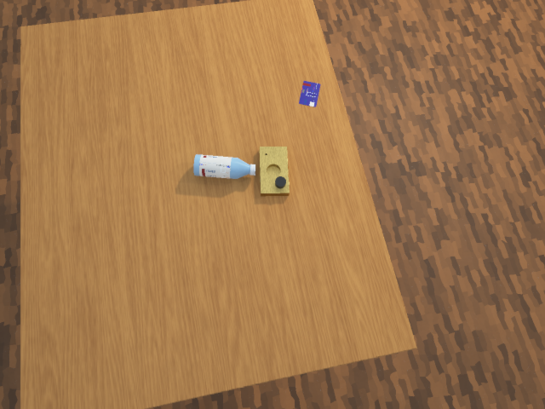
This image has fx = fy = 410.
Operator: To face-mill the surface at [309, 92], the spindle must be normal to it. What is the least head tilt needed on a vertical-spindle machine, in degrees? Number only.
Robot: 0
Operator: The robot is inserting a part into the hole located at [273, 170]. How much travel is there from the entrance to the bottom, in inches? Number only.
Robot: 0.6
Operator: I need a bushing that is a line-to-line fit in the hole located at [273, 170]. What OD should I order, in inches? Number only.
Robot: 1.6
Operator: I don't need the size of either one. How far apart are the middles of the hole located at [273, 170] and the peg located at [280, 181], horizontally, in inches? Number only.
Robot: 1.7
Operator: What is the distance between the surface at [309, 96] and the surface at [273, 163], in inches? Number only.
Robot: 10.3
